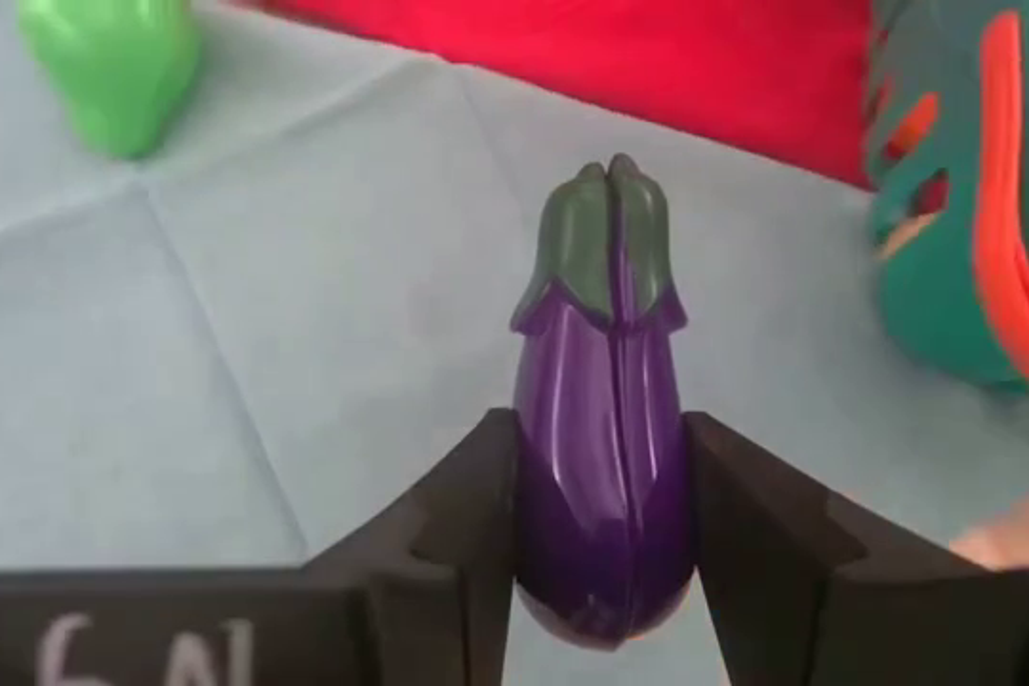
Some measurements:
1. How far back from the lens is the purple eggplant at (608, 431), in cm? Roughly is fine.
9cm
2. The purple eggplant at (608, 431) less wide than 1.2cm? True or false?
false
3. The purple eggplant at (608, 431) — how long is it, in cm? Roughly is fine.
8cm
